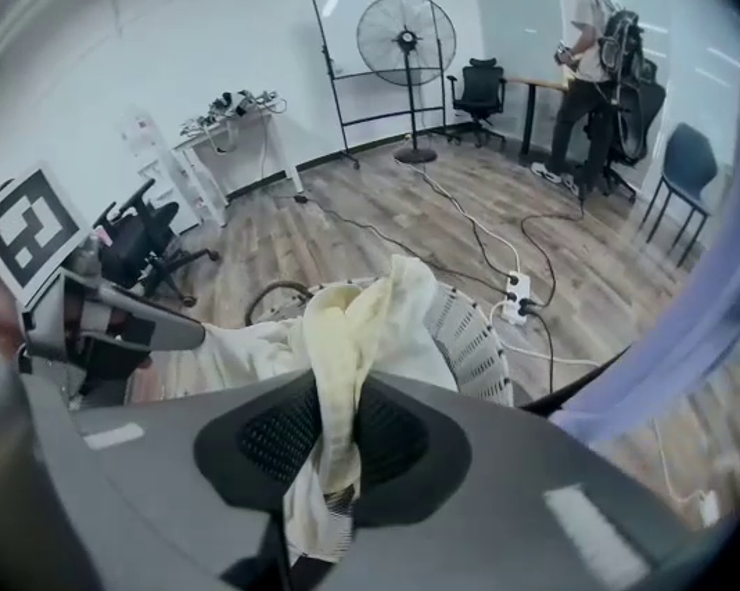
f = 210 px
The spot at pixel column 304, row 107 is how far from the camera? 150.7 cm.
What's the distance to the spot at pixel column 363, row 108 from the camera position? 176.0 cm.
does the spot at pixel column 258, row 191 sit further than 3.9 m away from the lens No.
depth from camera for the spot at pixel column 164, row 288 104.6 cm.
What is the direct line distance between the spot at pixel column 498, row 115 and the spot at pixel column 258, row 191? 322.6 cm.
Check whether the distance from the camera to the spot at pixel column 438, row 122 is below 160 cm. No.
